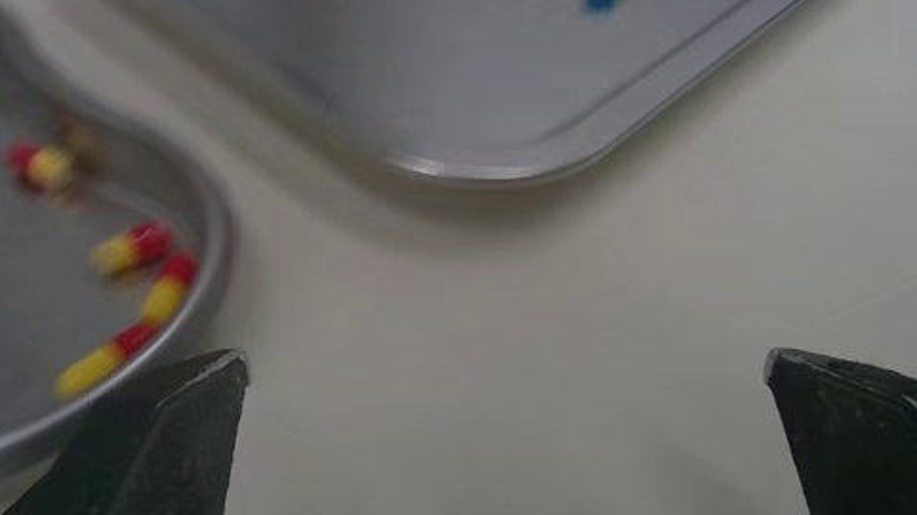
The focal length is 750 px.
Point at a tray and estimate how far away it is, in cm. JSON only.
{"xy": [458, 63], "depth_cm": 24.6}
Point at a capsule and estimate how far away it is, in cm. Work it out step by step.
Pixel: (142, 245)
Edge pixels: (94, 268), (169, 231)
Size in the image = √((169 - 94)² + (268 - 231)²) = 84 px
Real size ≈ 1.9 cm
Distance = focal length × real size / size in the image = 750 × 1.9 / 84 = 17.0 cm
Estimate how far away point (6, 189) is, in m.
0.187
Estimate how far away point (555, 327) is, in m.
0.182
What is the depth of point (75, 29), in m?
0.234
